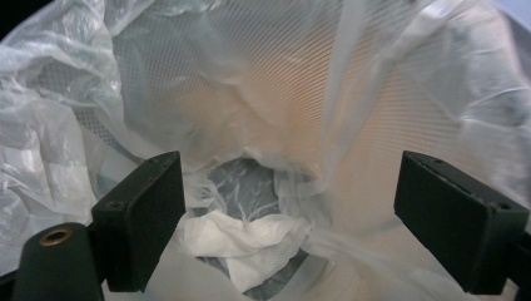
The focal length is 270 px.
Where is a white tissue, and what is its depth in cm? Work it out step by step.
Location: (257, 245)
Opposite edges: (181, 248), (293, 255)
Size in pixels = sqrt((293 - 181)**2 + (255 - 248)**2) = 112 px
Actual size ~ 12.5 cm
Depth = focal length * actual size / size in pixels = 270 * 12.5 / 112 = 30.1 cm
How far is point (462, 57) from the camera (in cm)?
12.6
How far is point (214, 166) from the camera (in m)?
0.34
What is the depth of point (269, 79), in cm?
23.6
